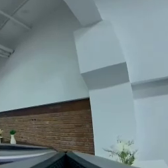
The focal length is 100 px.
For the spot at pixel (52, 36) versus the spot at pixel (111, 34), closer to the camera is the spot at pixel (111, 34).
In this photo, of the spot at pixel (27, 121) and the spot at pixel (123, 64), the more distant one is the spot at pixel (27, 121).
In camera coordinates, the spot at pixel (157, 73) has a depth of 0.794 m.
